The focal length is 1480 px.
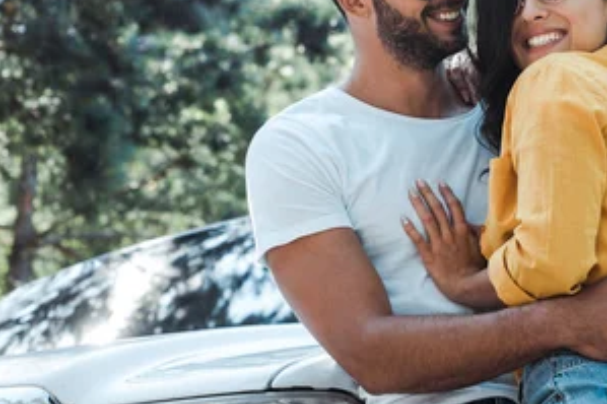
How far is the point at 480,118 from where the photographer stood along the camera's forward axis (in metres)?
3.01

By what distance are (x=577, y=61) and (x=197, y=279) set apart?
1.60 metres

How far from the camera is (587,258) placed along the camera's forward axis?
2.29m

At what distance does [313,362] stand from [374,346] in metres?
0.14

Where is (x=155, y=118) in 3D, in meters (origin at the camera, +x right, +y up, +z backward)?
(-1.30, 0.73, -13.01)

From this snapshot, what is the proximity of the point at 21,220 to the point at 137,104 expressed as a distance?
116 inches

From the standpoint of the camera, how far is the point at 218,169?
14.0 m

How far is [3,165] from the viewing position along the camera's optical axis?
1422cm

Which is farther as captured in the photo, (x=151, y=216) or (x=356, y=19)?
(x=151, y=216)

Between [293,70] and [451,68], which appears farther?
[293,70]

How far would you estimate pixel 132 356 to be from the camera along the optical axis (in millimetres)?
2596

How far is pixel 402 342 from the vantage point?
2.44 m

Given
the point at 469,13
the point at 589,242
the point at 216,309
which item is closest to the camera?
the point at 589,242

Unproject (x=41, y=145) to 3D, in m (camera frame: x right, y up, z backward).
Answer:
(-2.27, 0.49, -12.91)

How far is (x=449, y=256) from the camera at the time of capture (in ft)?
8.55

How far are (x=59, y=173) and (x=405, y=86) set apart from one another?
10504 millimetres

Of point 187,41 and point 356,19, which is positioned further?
point 187,41

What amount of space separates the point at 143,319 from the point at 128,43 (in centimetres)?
898

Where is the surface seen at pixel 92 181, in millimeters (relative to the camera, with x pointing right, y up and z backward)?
(-1854, 179, -13077)

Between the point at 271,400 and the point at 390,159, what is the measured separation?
0.61 m

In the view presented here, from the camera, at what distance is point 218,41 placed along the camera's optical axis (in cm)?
1337

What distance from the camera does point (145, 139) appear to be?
43.0 ft

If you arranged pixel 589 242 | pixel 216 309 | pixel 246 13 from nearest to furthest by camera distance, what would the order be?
pixel 589 242 → pixel 216 309 → pixel 246 13
